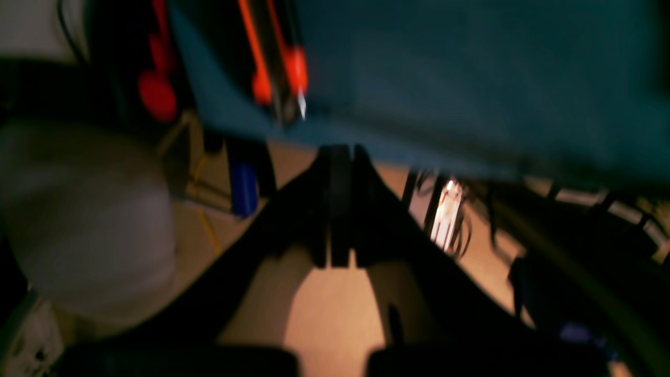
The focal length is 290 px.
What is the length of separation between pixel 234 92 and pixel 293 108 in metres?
0.04

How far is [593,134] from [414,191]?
2.689ft

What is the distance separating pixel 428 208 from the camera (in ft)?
3.13

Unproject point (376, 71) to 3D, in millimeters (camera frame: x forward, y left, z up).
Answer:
(150, -19, 63)

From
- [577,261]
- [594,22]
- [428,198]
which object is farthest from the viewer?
[428,198]

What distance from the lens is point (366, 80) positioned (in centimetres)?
15.2

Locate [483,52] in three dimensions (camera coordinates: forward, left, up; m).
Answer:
(0.138, -0.070, 0.068)

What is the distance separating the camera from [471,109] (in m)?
0.15

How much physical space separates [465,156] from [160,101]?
17.0cm

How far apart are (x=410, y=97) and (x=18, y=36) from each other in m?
0.26

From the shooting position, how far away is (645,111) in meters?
0.13

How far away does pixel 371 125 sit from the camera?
15.8cm

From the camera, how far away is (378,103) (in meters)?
0.15

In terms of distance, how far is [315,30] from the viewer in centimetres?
15.0

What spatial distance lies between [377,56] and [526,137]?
3.43 inches

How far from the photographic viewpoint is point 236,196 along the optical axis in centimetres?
23.7

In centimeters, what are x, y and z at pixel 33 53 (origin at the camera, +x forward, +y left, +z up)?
(19.1, 21.2, 9.5)

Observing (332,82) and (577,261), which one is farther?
(577,261)

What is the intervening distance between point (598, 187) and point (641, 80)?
0.05 meters

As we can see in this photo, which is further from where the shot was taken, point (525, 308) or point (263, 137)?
point (525, 308)

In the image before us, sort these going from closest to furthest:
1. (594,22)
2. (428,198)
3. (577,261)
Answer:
1. (594,22)
2. (577,261)
3. (428,198)

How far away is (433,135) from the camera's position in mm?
154
